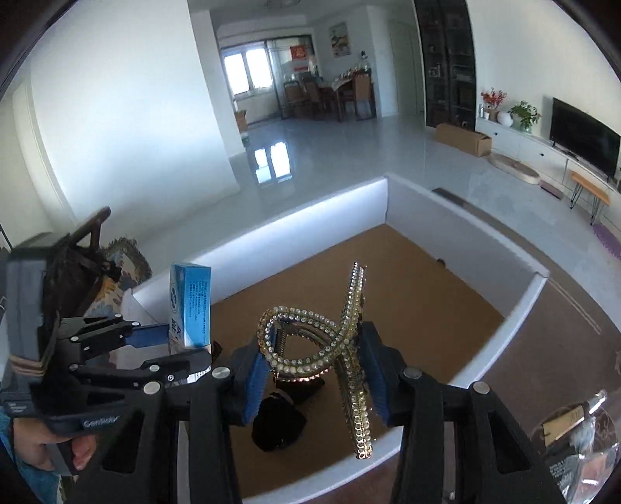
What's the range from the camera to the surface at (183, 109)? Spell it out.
One hundred twenty-six centimetres
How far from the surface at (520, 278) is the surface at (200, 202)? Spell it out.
Two hundred four centimetres
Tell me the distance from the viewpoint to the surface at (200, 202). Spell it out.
One hundred seventy-eight centimetres
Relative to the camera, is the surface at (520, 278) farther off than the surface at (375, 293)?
No
